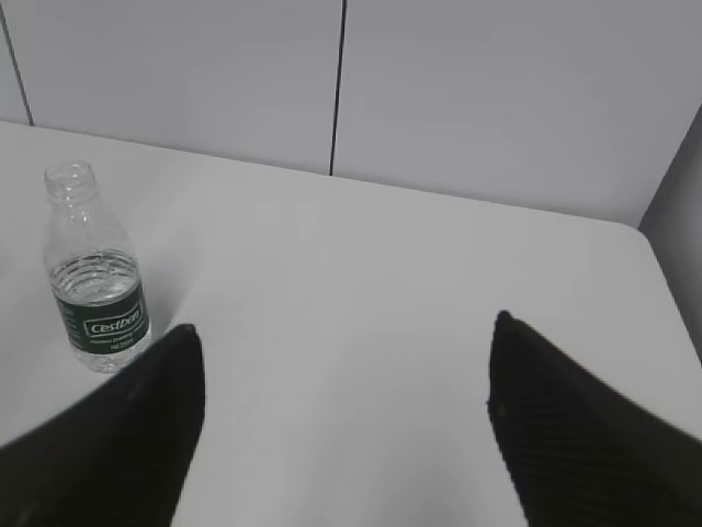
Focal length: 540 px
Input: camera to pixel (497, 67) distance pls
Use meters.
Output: Pixel (497, 67) sits about 0.596m away.
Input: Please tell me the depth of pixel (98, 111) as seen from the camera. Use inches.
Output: That's 28.4in.
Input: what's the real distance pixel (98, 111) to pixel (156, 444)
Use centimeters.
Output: roughly 73.0cm
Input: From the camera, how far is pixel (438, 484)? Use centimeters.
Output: Depth: 39.4cm.
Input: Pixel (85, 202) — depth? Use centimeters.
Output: Maybe 34.7cm.
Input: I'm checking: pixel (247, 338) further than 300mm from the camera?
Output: yes
